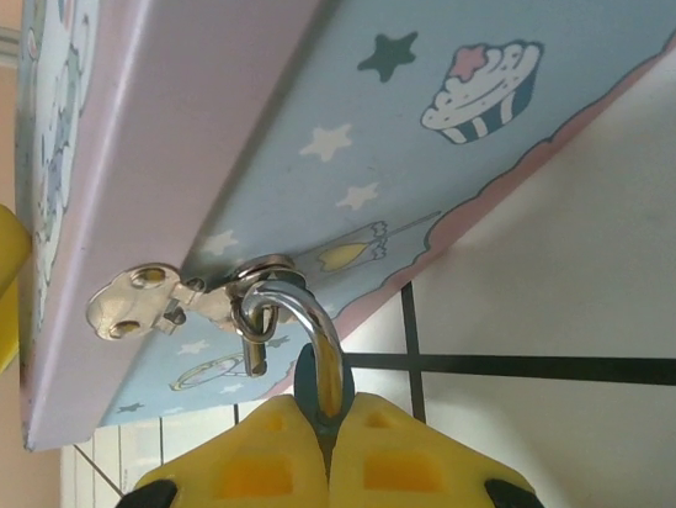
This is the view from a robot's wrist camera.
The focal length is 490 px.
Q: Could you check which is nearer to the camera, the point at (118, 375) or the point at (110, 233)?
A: The point at (110, 233)
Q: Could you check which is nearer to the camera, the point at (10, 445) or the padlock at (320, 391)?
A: The padlock at (320, 391)
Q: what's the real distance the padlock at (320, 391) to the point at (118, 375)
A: About 4.3 centimetres
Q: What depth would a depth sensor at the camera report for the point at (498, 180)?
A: About 8.7 centimetres
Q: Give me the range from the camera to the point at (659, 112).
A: About 7.5 centimetres
